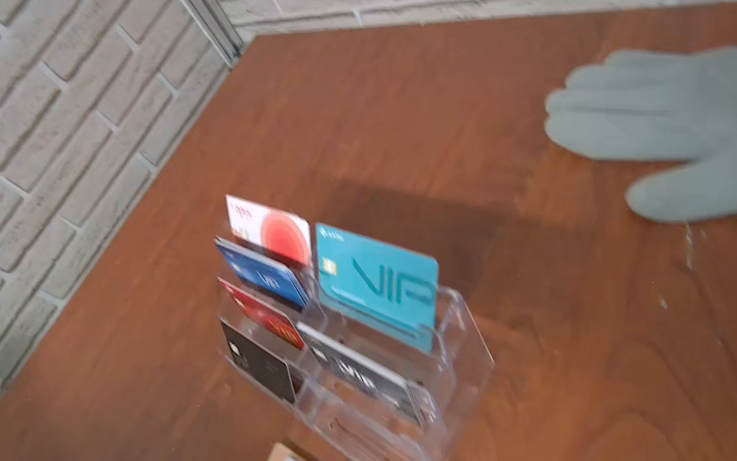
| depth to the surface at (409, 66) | 0.510 m |
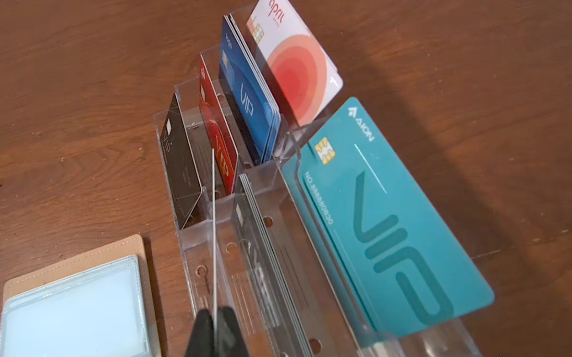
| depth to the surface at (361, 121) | 0.153 m |
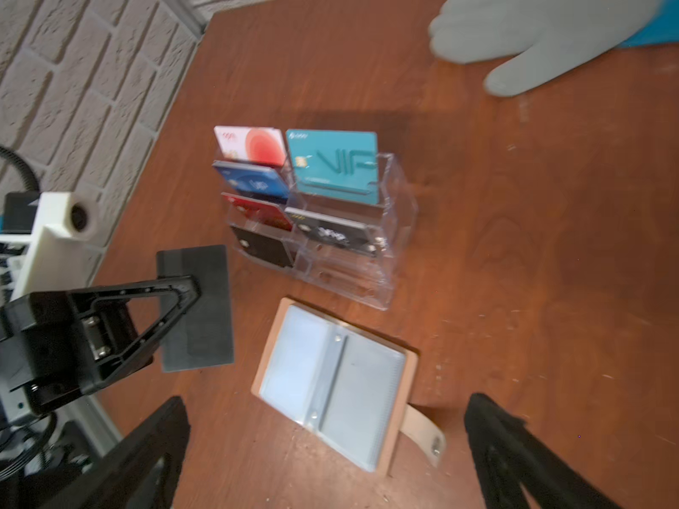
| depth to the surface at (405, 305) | 0.281 m |
